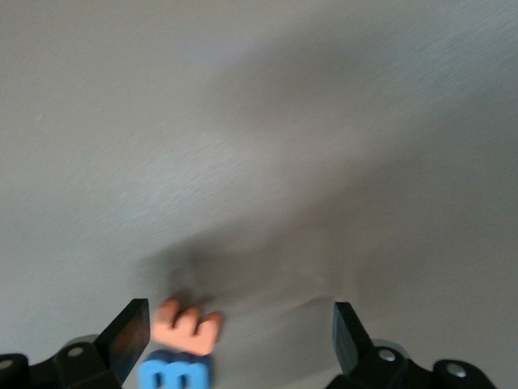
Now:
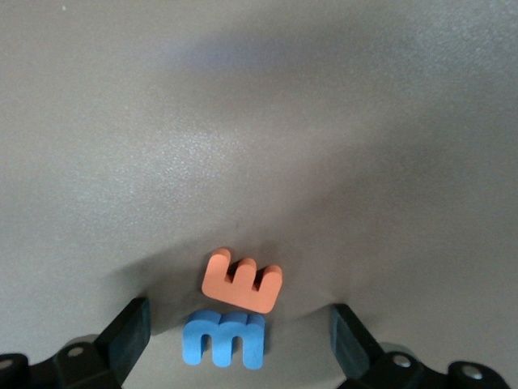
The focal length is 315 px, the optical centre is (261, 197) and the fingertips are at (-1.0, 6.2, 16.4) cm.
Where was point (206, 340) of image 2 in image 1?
[159, 377]
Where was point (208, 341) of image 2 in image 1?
[161, 378]
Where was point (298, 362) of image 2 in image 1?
out of view
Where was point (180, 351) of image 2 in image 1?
[140, 386]
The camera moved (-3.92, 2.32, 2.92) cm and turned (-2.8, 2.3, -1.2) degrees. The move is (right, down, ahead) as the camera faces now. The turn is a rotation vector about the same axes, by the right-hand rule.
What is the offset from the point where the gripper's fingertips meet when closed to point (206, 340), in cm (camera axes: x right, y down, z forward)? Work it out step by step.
In image 1: (159, 377)
Lens distortion: small
With the camera's turn undone = (159, 377) rotated by (2.8, -2.3, 1.2) degrees = (144, 357)
Parallax in x = 144 - 206 = -62 px
Pixels from centre = 144 - 261 = -117 px
Depth = (focal length · move right - pixels from centre · move ahead) / parallax = (315 · (-3.92) - (-117) · 2.92) / (-62) = (-1234.8 - (-341.64)) / (-62) = -893.16 / (-62) = 14.4 cm
Right of the camera = (x - centre x) · depth / focal length = (206 - 261) · 14.4 / 315 = -2.5 cm
Down from the camera = (y - centre y) · depth / focal length = (340 - 197) · 14.4 / 315 = 6.5 cm
Offset = (right, down, depth) - fingertips = (-2.5, 6.5, 14.4) - (-1.0, 6.2, 16.4) = (-1.5, 0.3, -2.0) cm
Between the fingers? yes
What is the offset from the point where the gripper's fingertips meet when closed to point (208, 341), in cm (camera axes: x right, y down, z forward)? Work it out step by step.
In image 1: (161, 378)
Lens distortion: small
With the camera's turn undone = (161, 378) rotated by (2.8, -2.3, 1.2) degrees = (146, 358)
Parallax in x = 146 - 208 = -62 px
Pixels from centre = 146 - 261 = -115 px
Depth = (focal length · move right - pixels from centre · move ahead) / parallax = (315 · (-3.92) - (-115) · 2.92) / (-62) = (-1234.8 - (-335.8)) / (-62) = -899 / (-62) = 14.5 cm
Right of the camera = (x - centre x) · depth / focal length = (208 - 261) · 14.5 / 315 = -2.4 cm
Down from the camera = (y - centre y) · depth / focal length = (341 - 197) · 14.5 / 315 = 6.6 cm
Offset = (right, down, depth) - fingertips = (-2.4, 6.6, 14.5) - (-1.0, 6.2, 16.4) = (-1.4, 0.4, -1.9) cm
Between the fingers? yes
